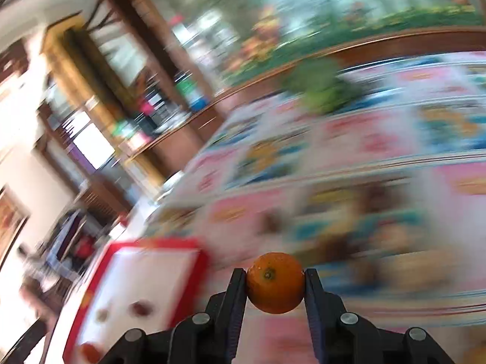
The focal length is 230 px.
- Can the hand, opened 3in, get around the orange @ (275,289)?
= Yes
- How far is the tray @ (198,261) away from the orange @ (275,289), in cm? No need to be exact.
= 15
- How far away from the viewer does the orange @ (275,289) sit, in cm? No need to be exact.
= 10
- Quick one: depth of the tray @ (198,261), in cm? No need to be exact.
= 23
